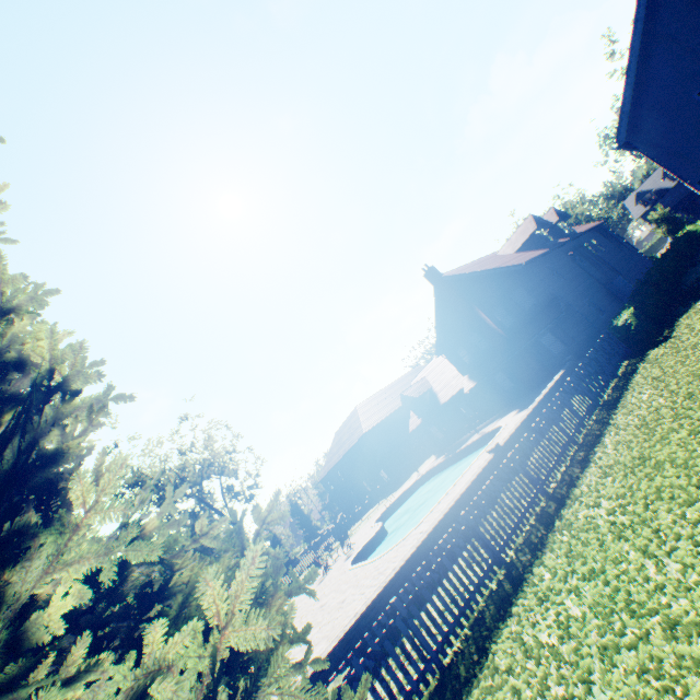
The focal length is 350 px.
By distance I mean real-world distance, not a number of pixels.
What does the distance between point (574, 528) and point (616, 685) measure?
3458 millimetres

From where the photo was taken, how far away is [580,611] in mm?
4910

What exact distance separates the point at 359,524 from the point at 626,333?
27.8m

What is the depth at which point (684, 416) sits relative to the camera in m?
7.30

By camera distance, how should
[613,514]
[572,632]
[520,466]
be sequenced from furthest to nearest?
1. [520,466]
2. [613,514]
3. [572,632]

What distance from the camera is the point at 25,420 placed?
106 inches

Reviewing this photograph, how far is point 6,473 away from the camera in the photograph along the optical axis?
2.70 meters

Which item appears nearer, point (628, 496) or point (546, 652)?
point (546, 652)

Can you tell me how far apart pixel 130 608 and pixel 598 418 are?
41.2ft

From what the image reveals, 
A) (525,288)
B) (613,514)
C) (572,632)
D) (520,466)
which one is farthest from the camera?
(525,288)

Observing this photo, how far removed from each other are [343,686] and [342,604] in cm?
1373

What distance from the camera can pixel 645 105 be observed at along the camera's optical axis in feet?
47.7

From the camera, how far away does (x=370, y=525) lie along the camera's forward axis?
27047 mm

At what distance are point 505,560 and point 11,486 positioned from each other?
27.6 ft

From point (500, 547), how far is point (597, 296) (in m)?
23.9

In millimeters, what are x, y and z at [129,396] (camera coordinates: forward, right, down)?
(3574, -2251, 475)

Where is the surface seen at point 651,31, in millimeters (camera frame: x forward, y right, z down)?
(13711, 11804, -12490)

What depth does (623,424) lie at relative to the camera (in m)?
9.06

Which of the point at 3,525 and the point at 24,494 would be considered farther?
the point at 24,494

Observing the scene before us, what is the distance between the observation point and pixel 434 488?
30.1m

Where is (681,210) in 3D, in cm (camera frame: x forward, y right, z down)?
(6094, 5780, -2428)

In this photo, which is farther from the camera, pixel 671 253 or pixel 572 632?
pixel 671 253

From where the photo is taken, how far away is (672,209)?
6147 centimetres
